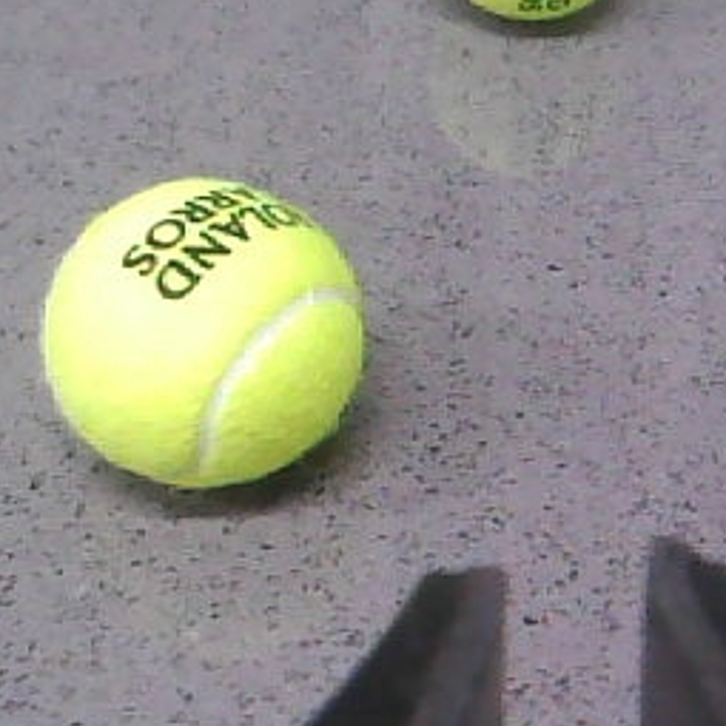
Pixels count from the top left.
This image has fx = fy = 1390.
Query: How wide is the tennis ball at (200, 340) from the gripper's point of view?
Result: Best guess: 66 millimeters.
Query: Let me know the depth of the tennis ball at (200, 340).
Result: The camera is 282 millimeters from the tennis ball at (200, 340).
